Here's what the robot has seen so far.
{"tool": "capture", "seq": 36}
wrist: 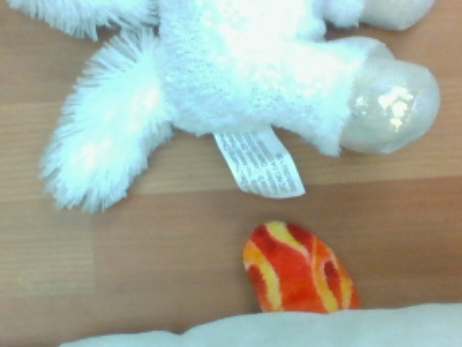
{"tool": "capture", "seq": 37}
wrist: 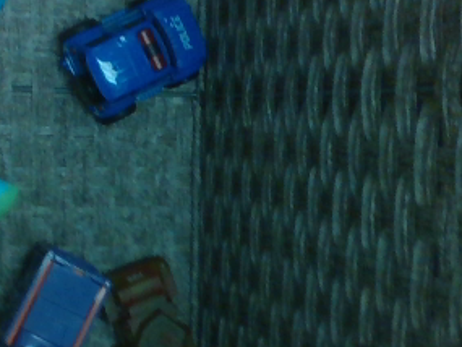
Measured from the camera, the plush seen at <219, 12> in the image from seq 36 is 38.4 cm away.
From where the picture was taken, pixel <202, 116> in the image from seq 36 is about 40.5 cm away.
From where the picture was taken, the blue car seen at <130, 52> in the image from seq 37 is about 60.0 cm away.
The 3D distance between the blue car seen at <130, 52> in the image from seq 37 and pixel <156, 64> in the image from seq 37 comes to 2.1 cm.
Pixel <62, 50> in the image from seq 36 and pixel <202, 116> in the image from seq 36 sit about 7.5 cm from each other.
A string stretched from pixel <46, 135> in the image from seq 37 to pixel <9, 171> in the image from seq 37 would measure 3.3 cm.
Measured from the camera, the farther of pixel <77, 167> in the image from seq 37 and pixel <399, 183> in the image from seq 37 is pixel <77, 167> in the image from seq 37.
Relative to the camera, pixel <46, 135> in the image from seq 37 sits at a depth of 62.7 cm.
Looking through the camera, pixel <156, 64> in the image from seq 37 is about 61.4 cm away.
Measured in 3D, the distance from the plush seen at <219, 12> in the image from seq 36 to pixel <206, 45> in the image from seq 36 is 1.4 cm.
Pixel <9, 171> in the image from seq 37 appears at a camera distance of 62.0 cm.
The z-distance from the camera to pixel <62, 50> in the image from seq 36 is 43.3 cm.
